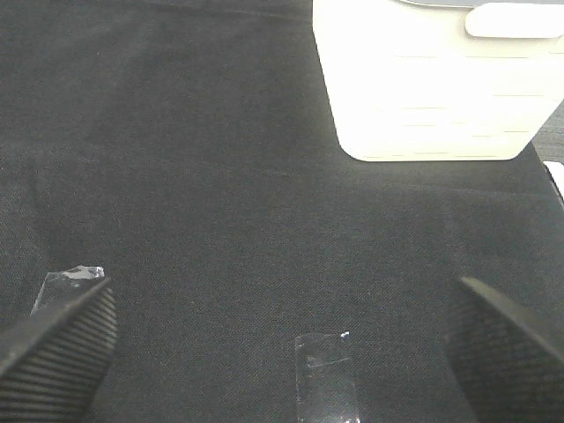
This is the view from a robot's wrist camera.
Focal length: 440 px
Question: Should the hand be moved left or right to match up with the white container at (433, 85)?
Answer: right

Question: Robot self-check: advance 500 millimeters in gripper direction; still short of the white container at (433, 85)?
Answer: no

